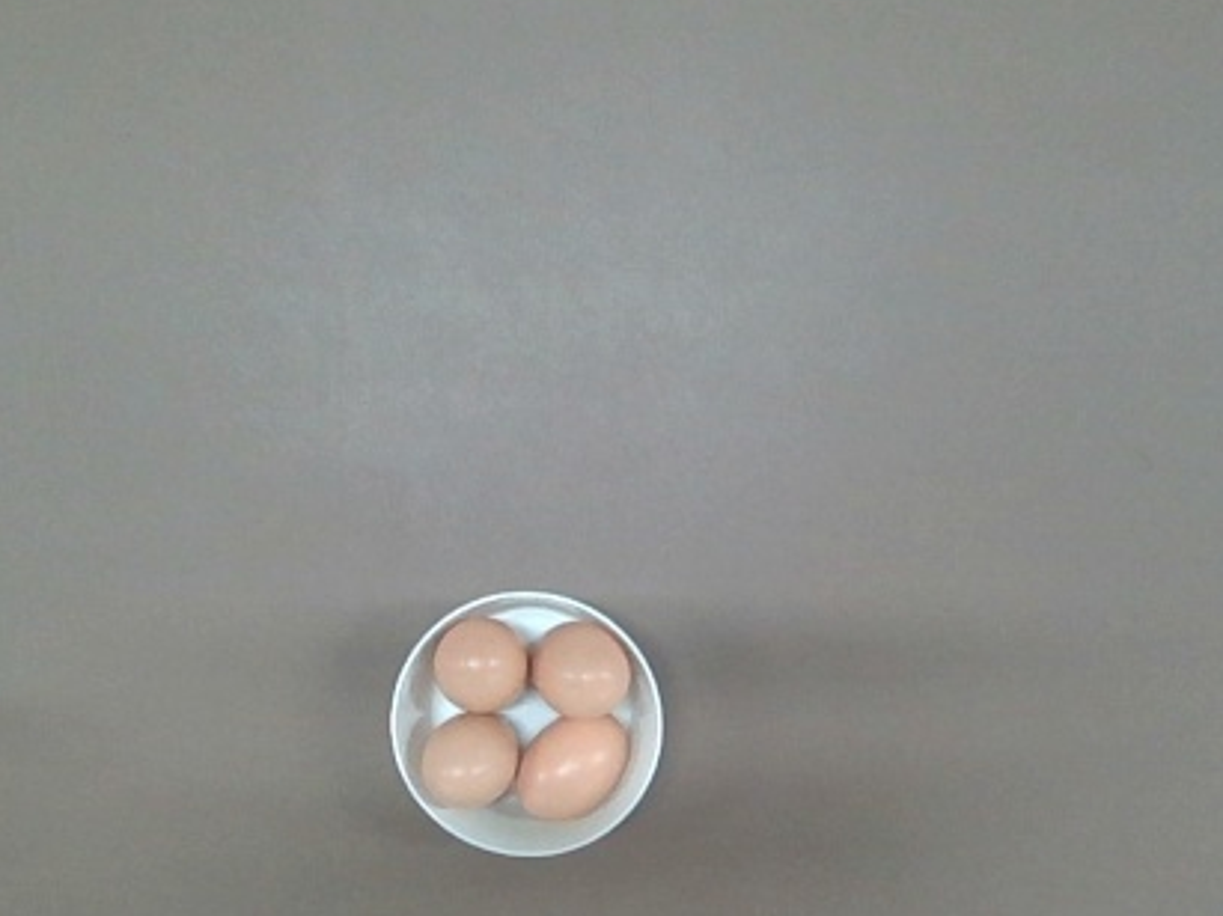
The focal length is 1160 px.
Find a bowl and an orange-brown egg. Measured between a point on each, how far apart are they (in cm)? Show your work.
Bowl: pixel (498, 828), depth ≈ 51.5 cm
Orange-brown egg: pixel (465, 768), depth ≈ 49.7 cm
Gap in the image plane ≈ 3.2 cm
Depth gap = 51.5 - 49.7 = 1.8 cm
Distance = sqrt(gap in the image plane^2 + depth gap^2) = sqrt(3.2^2 + 1.8^2) = 3.7 cm
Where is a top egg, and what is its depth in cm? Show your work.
Position in the image: (480, 661)
Opposite edges: (448, 631), (515, 698)
Size in the image = sqrt((515 - 448)^2 + (698 - 631)^2) = 95 px
True size ≈ 4.1 cm
Distance from the camera = focal length * true size / size in the image = 1160 * 4.1 / 95 = 50.1 cm
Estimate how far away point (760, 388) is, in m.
0.527
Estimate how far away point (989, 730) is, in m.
0.549
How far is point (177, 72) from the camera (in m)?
0.511
